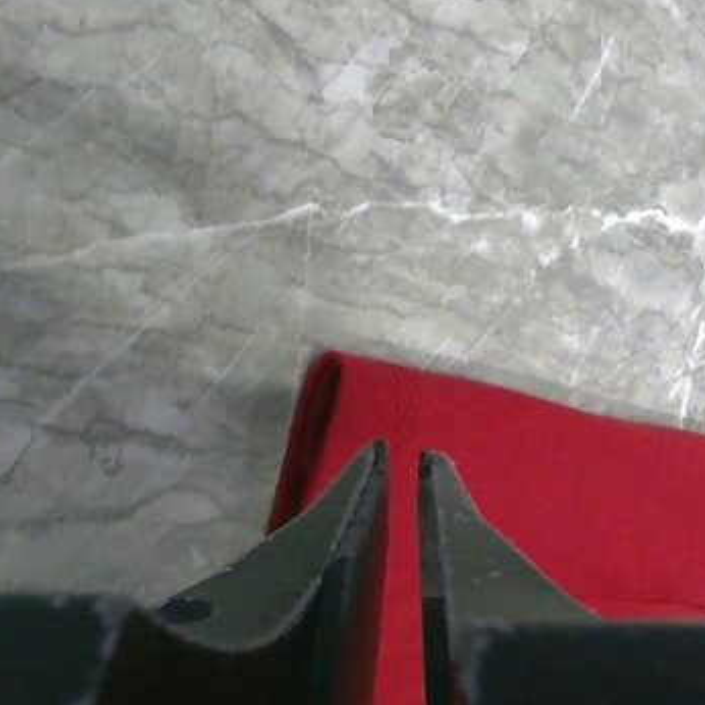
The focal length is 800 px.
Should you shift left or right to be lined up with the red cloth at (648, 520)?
right
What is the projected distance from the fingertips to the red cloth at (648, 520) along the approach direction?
roughly 0.066 m
